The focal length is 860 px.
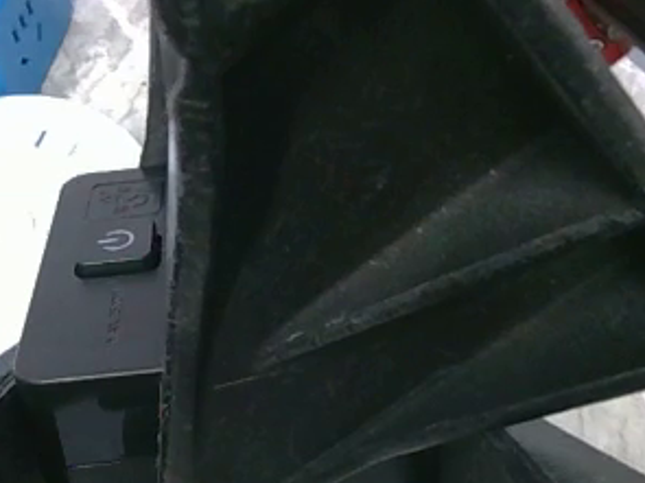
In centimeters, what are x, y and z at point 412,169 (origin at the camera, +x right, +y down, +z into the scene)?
(0.8, -0.7, 8.1)

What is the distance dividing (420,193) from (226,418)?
0.118 feet

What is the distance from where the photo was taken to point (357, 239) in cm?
8.5

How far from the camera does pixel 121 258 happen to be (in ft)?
0.424

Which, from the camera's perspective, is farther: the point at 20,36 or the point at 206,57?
the point at 20,36

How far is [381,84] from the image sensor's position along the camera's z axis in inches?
2.97

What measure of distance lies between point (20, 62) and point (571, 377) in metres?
0.264

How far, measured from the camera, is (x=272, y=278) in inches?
3.46

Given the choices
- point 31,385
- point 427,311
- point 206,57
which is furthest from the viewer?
point 31,385

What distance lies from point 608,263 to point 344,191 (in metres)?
0.029

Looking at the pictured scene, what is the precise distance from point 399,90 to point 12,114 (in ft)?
0.806

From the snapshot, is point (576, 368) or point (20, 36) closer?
point (576, 368)

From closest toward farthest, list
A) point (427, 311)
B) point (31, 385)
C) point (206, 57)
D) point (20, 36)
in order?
point (206, 57) < point (427, 311) < point (31, 385) < point (20, 36)

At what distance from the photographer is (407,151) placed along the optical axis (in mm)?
80

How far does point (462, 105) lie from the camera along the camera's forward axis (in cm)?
7.8

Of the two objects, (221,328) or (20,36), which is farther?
(20,36)

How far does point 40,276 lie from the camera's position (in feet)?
0.429

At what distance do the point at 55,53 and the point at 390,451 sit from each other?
0.282 metres

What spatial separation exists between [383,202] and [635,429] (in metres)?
0.242

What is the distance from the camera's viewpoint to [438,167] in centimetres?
8.1

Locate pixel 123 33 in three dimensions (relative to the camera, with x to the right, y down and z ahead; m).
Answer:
(-0.080, -0.084, 0.343)

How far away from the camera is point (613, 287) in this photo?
89 mm

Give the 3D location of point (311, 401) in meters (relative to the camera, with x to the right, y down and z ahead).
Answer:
(-0.001, 0.018, 0.096)
